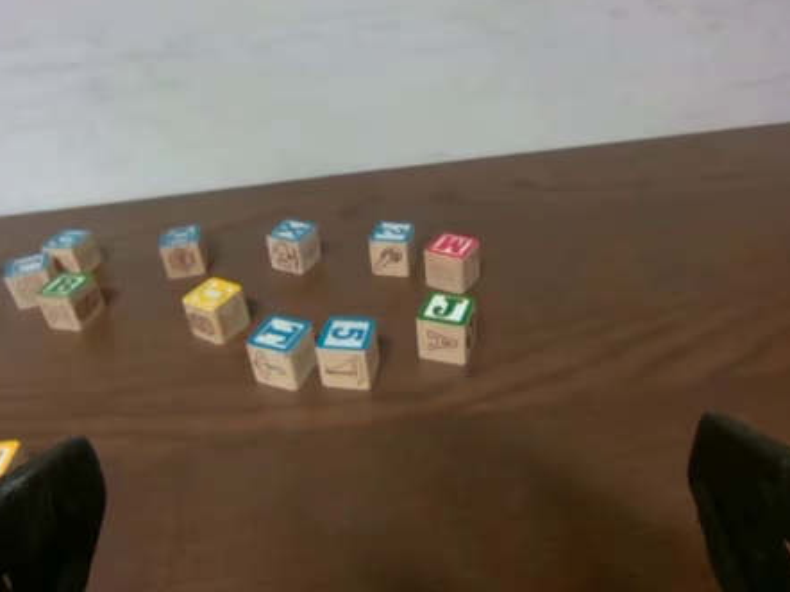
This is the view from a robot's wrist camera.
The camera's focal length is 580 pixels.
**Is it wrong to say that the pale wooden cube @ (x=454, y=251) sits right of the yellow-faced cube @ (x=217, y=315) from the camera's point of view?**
No

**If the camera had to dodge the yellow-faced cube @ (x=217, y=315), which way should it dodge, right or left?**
Right

